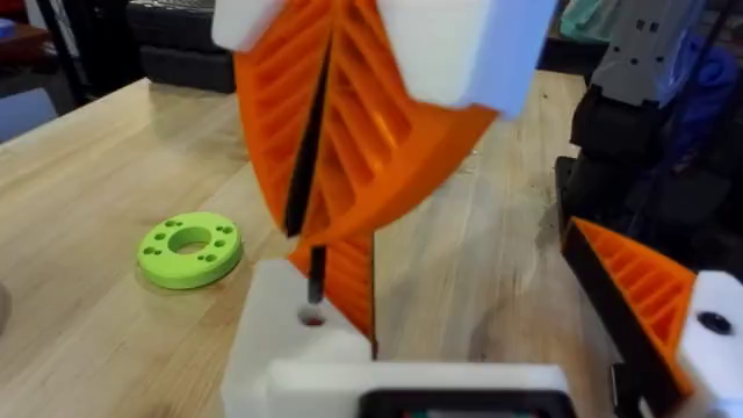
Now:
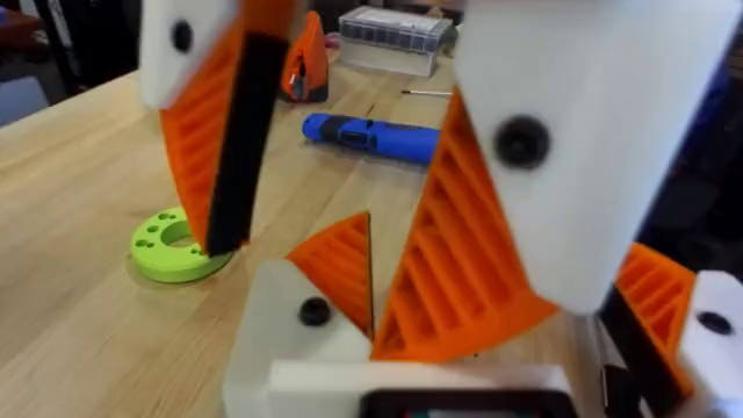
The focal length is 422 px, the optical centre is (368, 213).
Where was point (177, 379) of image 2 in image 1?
[186, 384]
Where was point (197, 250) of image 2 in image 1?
[205, 255]
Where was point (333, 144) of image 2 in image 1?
hidden
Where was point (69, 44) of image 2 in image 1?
[76, 54]
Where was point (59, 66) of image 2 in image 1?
[68, 76]
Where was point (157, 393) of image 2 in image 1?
[167, 398]
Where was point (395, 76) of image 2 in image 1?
hidden
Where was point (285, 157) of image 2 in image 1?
hidden
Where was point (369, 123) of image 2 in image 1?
hidden
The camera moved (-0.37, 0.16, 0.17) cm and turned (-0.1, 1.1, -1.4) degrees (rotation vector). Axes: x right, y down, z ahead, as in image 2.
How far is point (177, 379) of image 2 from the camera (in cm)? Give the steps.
Match in image 1: (186, 384)
Lens distortion: small
With the camera's turn undone = (186, 384) rotated by (0.1, -1.1, 1.4) degrees = (172, 380)
Disparity in x = 172 - 177 = -5 px, too small to triangulate
Depth ≈ 29.6 cm
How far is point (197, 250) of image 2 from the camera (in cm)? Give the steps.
Match in image 1: (205, 255)
Lens distortion: small
With the camera's turn undone = (205, 255) rotated by (0.1, -1.1, 1.4) degrees = (195, 250)
Disparity in x = 195 - 197 = -2 px, too small to triangulate
Depth ≈ 37.0 cm
